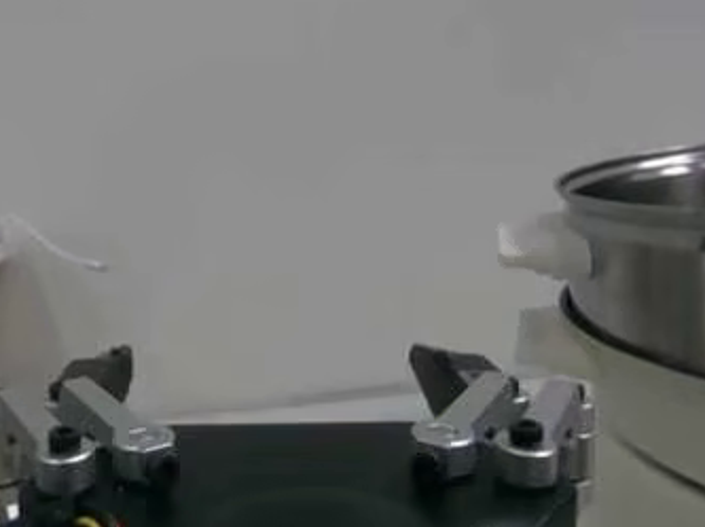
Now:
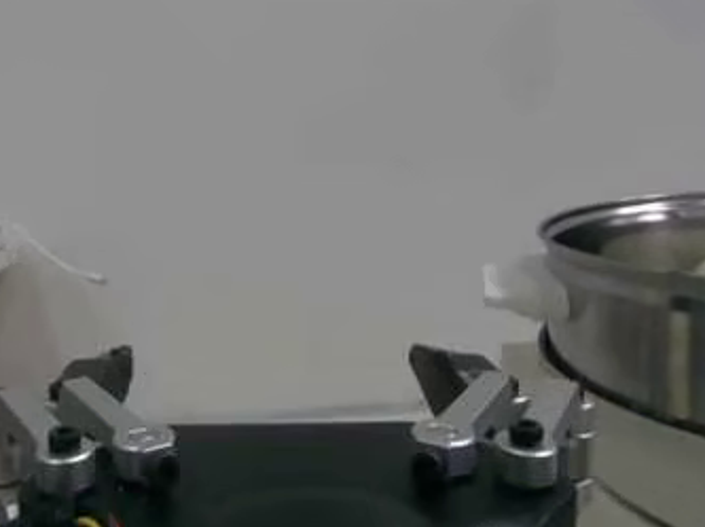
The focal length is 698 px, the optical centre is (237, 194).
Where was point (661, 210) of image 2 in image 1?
[686, 162]
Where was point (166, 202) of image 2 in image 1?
[165, 184]
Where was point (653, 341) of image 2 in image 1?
[683, 289]
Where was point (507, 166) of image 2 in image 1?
[517, 129]
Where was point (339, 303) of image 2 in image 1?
[349, 281]
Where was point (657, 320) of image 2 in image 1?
[688, 266]
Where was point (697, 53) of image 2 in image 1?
out of view
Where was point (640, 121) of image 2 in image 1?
[655, 76]
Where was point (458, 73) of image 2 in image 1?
[461, 35]
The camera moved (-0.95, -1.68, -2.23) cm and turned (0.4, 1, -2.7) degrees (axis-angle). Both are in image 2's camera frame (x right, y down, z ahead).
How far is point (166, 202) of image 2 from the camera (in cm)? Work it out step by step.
Match in image 1: (165, 184)
Lens distortion: small
Without the rotation = (165, 184) rotated by (-0.4, -1, 2.7) degrees = (153, 185)
Parallax in y = 185 - 202 = -17 px
Pixels from centre = 185 - 194 = -9 px
Depth = (focal length × move down - pixels from centre × move ahead) / parallax = (698 × (-1.68) - (-9) × (-2.23)) / (-17) = (-1172.64 - 20.07) / (-17) = -1192.71 / (-17) = 70.2 cm
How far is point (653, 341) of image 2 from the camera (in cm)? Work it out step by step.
Match in image 1: (683, 289)
Lens distortion: small
Without the rotation = (683, 289) rotated by (-0.4, -1, 2.7) degrees = (661, 313)
Parallax in y = 313 - 341 = -28 px
Pixels from centre = 313 - 194 = 119 px
Depth = (focal length × move down - pixels from centre × move ahead) / parallax = (698 × (-1.68) - 119 × (-2.23)) / (-28) = (-1172.64 - (-265.37)) / (-28) = -907.27 / (-28) = 32.4 cm
